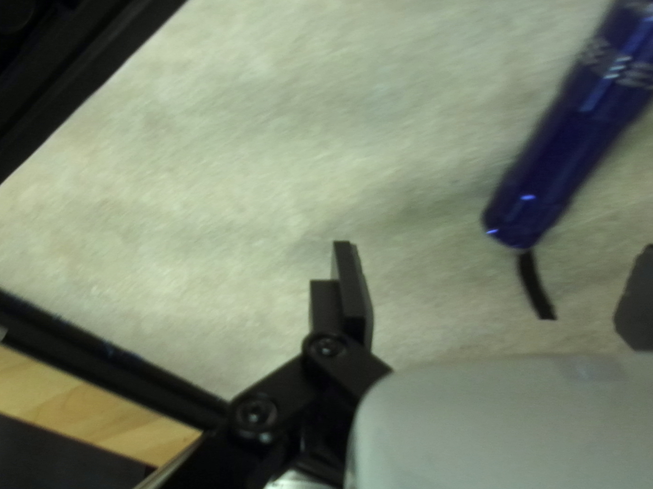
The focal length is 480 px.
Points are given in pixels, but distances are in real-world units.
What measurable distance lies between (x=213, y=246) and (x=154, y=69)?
0.088 m

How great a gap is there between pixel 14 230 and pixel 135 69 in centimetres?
10.8

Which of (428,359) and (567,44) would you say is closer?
(567,44)

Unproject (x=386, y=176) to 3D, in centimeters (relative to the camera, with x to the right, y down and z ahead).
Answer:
(2.3, -2.7, 19.6)

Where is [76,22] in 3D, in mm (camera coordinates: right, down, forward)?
(-79, -70, 147)

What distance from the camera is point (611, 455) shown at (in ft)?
0.223

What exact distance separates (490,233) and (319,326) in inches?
4.01

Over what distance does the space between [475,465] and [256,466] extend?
41mm

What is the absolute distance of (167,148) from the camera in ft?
0.595

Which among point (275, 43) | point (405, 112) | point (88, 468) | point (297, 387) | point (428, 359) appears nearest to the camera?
point (297, 387)

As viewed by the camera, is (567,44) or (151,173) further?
(151,173)

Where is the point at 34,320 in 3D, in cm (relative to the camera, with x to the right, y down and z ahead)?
(-15.7, 4.1, 24.9)

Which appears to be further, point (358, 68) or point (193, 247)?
point (193, 247)

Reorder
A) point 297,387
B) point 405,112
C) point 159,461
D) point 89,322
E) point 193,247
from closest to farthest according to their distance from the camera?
1. point 297,387
2. point 405,112
3. point 193,247
4. point 89,322
5. point 159,461

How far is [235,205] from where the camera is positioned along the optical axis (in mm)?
205

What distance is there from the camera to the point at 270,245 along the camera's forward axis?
224mm

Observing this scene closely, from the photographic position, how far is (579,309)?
26.8 cm

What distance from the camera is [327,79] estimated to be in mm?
164

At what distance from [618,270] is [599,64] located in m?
0.132

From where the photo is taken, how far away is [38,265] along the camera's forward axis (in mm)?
229

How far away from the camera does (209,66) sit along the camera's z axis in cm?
15.8

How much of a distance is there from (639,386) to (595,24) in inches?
4.78

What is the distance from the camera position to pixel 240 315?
0.265 metres
